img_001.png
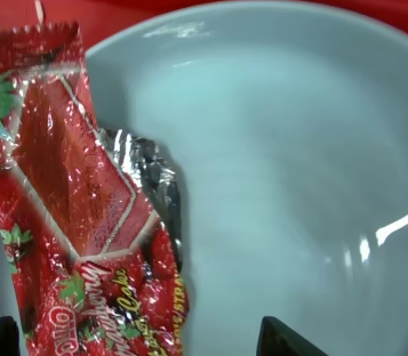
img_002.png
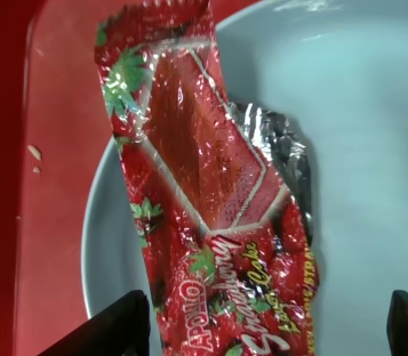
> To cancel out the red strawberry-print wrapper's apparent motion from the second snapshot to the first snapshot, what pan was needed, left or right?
Left
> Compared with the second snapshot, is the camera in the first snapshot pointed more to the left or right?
Right
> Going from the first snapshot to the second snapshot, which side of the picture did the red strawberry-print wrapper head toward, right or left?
Right
